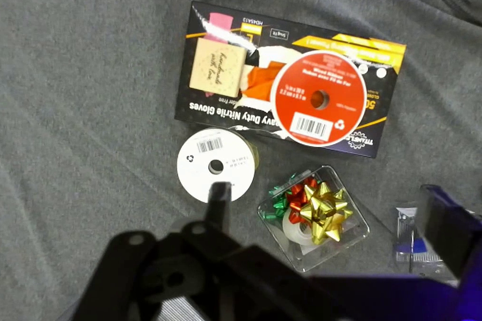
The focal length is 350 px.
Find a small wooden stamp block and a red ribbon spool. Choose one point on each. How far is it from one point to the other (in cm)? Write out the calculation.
Small wooden stamp block: pixel (217, 65), depth: about 36.5 cm
Red ribbon spool: pixel (296, 100), depth: about 36.7 cm
Gap in the image plane: about 9.1 cm
Depth gap = 36.7 - 36.5 = 0.2 cm
Total distance = sqrt(gap in the image plane^2 + depth gap^2) = sqrt(9.1^2 + 0.2^2) = 9.1 cm
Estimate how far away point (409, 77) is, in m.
0.451
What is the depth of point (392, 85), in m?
0.396
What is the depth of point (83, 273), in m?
0.503
